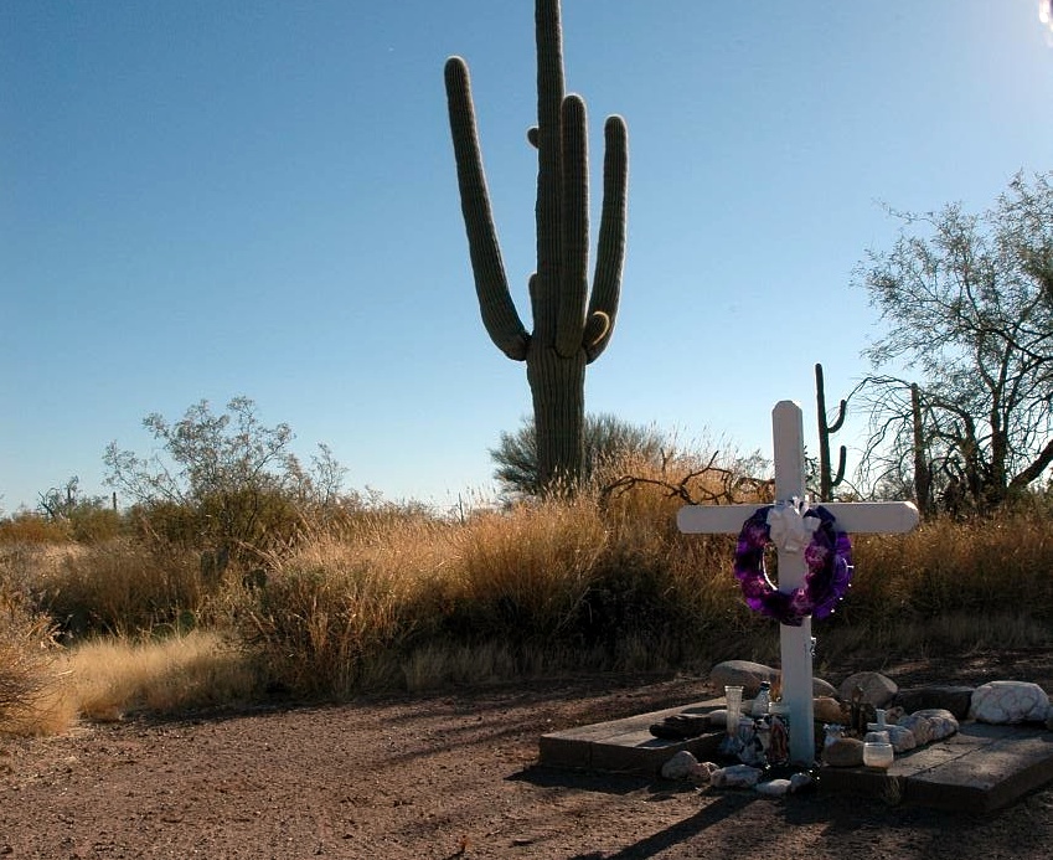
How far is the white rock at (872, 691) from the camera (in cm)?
716.8
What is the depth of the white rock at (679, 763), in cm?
603.9
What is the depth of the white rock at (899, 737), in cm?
604.3
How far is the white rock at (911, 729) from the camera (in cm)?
620.7
